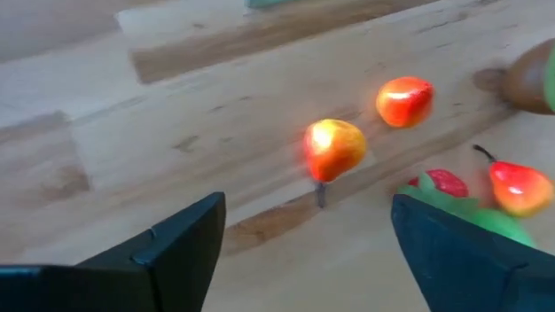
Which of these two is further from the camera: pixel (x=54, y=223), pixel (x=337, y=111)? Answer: pixel (x=337, y=111)
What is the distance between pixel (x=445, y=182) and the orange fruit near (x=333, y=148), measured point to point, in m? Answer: 0.066
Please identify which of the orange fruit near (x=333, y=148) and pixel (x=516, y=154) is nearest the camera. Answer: orange fruit near (x=333, y=148)
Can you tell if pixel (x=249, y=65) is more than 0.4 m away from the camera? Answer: Nope.
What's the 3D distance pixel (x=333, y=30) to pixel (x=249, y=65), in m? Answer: 0.060
